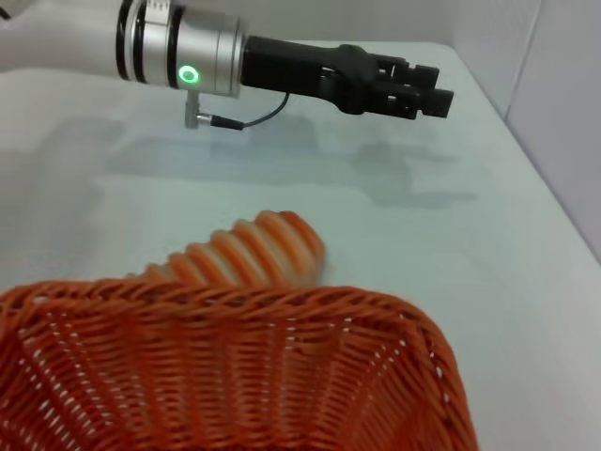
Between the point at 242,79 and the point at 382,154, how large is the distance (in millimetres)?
153

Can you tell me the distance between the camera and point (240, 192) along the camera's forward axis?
17.78 inches

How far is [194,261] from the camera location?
0.333 meters

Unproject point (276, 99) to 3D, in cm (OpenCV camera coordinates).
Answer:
(-3.0, -12.7, 56.5)

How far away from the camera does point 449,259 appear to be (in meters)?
0.408

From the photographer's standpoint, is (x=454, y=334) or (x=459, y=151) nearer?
(x=454, y=334)

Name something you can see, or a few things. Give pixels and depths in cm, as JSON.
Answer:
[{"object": "loaf", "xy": [247, 253], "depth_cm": 34.3}]

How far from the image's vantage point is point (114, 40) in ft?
1.269

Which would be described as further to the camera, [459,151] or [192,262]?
[459,151]

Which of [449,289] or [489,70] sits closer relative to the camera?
[449,289]

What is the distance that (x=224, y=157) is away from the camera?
0.486m

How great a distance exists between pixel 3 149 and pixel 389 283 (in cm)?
33.4

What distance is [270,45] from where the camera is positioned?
16.06 inches

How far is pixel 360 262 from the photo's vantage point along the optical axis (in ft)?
1.311

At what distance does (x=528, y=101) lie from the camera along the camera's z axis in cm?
51.8

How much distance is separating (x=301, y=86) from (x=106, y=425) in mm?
255

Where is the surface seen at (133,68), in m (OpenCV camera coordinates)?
(-0.120, -0.111, 0.399)

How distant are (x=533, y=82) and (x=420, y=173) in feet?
0.441
